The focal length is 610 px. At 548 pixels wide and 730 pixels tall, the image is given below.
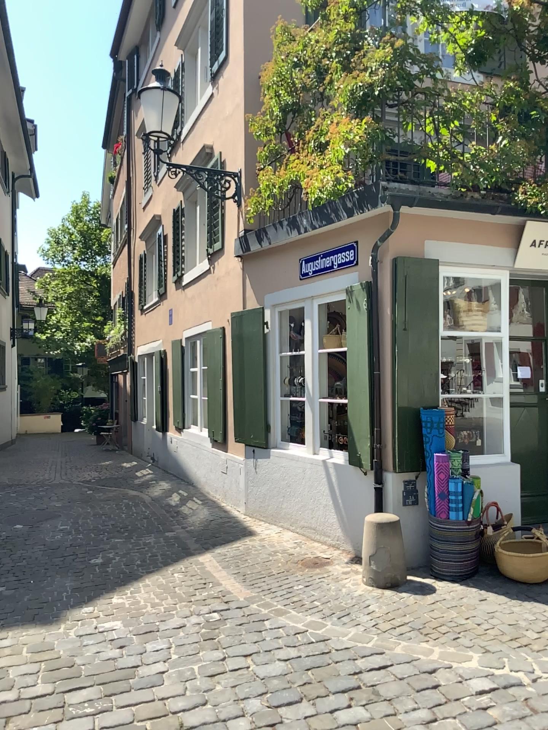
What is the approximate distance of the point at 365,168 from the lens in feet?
16.1

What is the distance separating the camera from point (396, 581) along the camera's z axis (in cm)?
438

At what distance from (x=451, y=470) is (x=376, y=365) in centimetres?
100

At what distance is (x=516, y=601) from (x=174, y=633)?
2.27 m

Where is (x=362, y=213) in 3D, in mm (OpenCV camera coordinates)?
(714, -1219, 4965)

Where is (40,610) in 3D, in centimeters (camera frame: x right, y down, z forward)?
(-163, 172, 422)

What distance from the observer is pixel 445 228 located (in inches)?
196

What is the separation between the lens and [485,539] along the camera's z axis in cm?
456

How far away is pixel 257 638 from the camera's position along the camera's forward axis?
3588 mm

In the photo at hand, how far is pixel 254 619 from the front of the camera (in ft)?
12.7

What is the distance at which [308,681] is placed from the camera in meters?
3.10

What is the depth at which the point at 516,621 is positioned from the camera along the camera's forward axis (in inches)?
147

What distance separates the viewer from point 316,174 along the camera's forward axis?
4832mm

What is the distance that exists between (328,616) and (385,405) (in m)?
1.73

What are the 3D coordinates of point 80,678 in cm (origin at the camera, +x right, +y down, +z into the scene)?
(-104, 168, 322)
